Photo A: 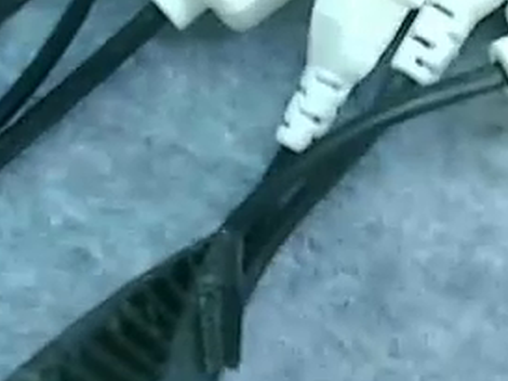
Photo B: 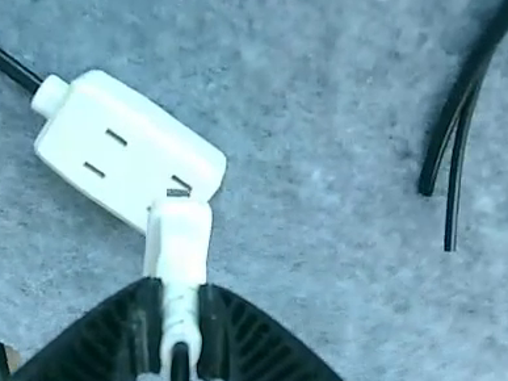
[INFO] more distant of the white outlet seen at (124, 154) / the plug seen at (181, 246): white outlet
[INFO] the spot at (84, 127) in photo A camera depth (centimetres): 17.3
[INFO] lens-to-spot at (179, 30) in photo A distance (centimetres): 17.1
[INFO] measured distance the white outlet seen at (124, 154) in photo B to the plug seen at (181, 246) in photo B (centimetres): 4.1
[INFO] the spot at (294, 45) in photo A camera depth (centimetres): 16.8
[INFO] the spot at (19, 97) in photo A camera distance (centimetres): 17.1
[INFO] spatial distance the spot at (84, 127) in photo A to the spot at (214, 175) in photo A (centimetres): 2.9
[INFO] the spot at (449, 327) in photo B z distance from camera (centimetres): 21.3
